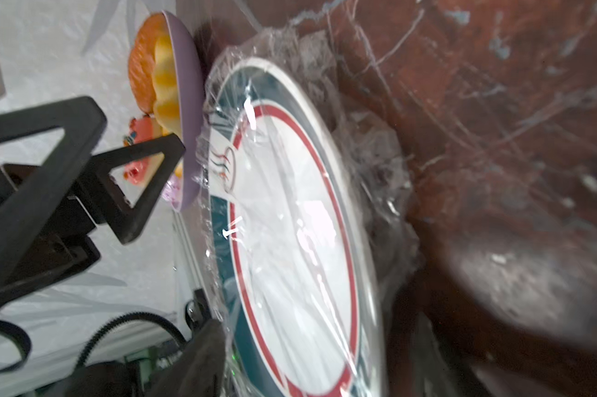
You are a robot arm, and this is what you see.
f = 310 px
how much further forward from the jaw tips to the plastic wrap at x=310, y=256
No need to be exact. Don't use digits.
Four centimetres.
